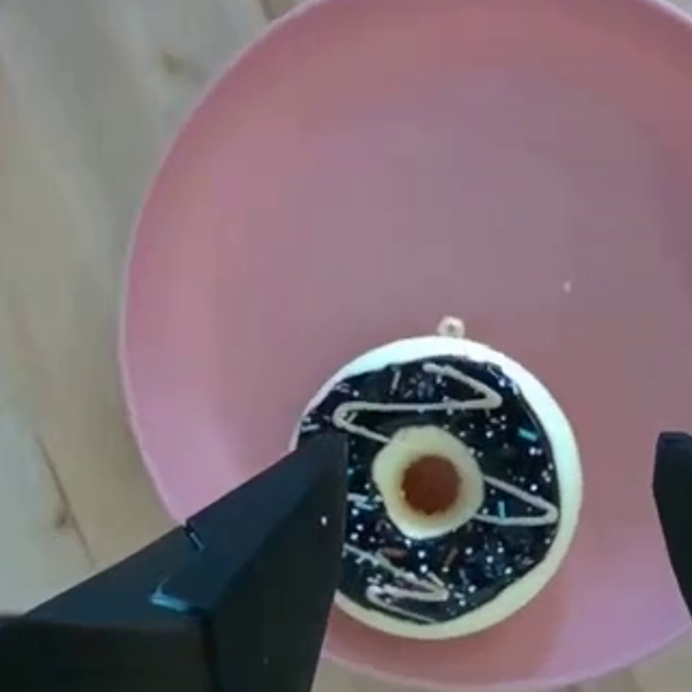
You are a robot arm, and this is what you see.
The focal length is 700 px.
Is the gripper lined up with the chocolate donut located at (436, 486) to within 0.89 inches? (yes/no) no
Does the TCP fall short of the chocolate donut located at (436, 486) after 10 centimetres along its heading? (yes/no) no
